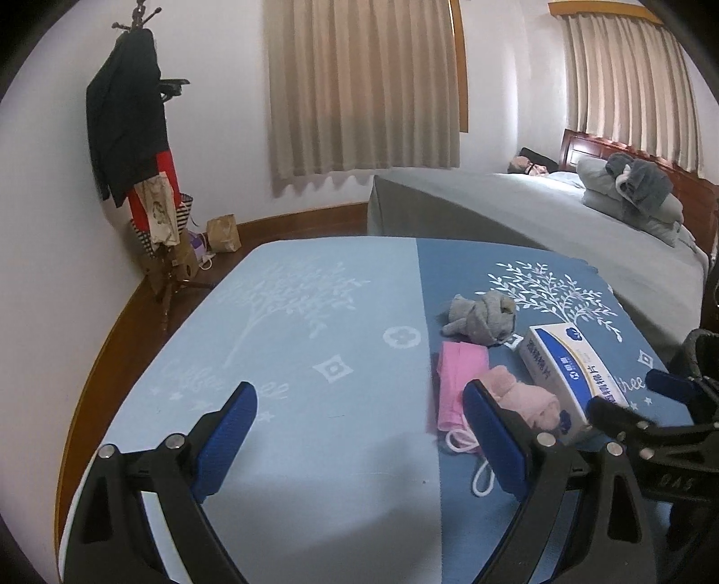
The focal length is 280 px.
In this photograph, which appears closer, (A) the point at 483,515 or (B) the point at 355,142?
(A) the point at 483,515

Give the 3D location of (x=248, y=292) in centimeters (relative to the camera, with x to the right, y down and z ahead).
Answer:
(-13.8, -1.8, 32.4)

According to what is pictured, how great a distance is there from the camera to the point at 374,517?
0.120m

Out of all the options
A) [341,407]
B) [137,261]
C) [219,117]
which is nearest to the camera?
[341,407]

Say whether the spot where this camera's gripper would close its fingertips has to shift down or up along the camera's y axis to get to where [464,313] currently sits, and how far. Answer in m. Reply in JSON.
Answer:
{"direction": "up", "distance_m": 0.029}

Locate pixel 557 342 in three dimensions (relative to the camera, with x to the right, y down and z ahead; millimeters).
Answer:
(161, 29, 180)

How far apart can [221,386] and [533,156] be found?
3183mm

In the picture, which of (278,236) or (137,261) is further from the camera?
(278,236)

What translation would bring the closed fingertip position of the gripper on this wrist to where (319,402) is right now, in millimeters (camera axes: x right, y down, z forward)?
(-28, 35, 60)

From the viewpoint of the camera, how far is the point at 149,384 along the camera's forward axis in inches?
7.69

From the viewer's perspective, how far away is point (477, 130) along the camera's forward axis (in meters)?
2.037

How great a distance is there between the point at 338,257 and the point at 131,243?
1.415m

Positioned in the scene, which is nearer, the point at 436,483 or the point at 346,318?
the point at 436,483

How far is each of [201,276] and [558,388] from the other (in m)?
1.796

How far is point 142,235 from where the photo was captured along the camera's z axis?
3.341 feet

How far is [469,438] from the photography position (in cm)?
14.7

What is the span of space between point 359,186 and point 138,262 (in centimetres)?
165.0

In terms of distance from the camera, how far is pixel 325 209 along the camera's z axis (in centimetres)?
200.1

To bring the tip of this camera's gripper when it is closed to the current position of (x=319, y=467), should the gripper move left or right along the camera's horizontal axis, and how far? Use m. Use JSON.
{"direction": "left", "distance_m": 0.024}

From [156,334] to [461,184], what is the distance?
1.614m

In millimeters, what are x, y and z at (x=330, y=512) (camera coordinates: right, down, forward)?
(-16, 116, 123)

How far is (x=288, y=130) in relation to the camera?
1565mm

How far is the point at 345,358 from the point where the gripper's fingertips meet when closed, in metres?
0.098

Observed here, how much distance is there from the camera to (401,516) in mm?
119

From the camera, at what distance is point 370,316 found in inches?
10.74

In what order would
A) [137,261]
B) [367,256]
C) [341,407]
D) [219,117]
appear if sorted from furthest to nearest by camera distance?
[219,117] > [137,261] > [367,256] > [341,407]

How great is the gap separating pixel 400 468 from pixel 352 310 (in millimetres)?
171
